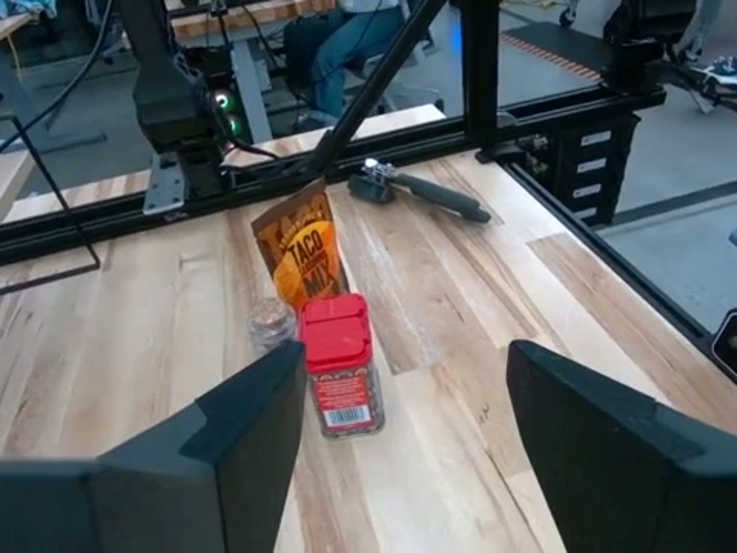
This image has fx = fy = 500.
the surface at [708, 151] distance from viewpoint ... 210.3 centimetres.
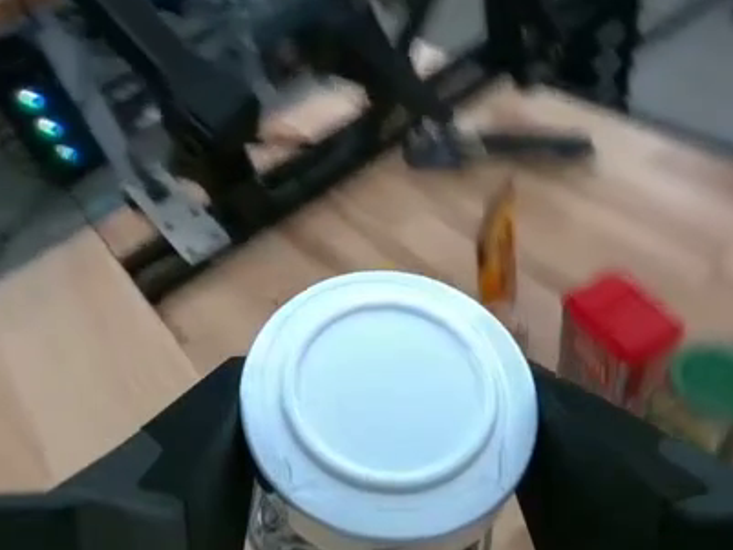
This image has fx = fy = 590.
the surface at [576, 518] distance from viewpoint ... 8.2 centimetres.
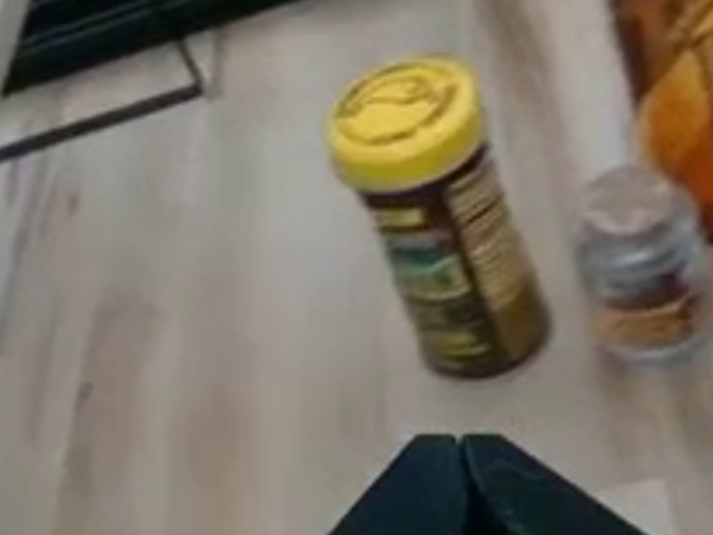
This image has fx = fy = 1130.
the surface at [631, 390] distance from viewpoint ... 37.2 centimetres.
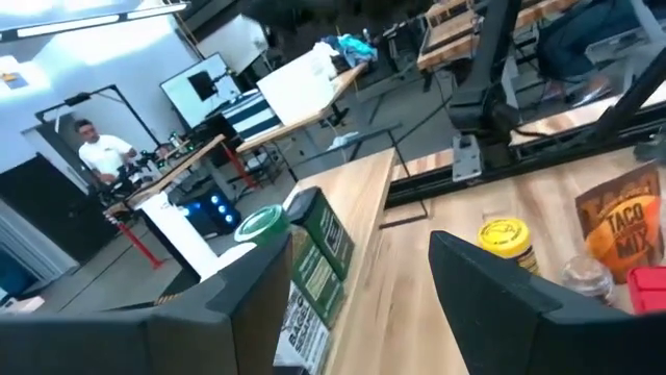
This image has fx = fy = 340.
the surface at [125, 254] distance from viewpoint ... 456.7 centimetres.
